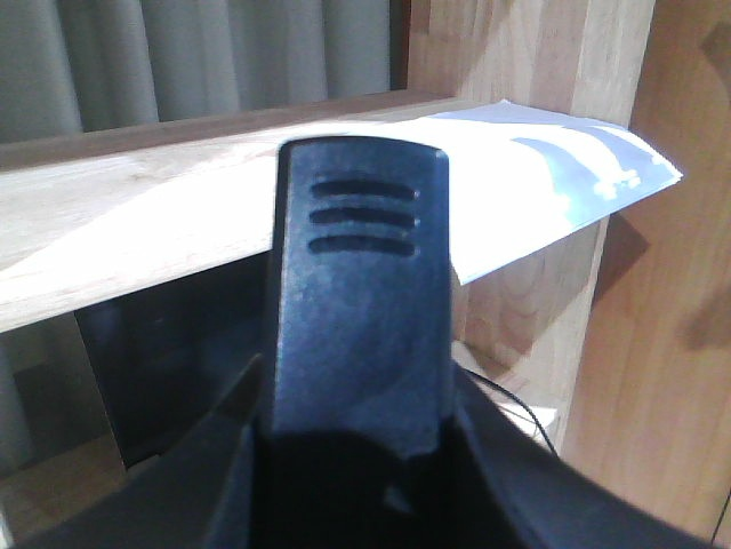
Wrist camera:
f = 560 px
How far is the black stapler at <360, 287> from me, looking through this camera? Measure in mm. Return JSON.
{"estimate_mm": 92}
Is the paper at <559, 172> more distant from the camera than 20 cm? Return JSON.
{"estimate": true}
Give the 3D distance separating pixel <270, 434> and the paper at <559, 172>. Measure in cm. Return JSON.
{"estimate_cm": 41.0}
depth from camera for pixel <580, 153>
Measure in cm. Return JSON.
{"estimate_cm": 47.5}
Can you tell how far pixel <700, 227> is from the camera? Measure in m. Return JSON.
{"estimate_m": 0.560}
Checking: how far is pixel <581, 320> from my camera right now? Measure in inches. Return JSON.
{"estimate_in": 25.3}
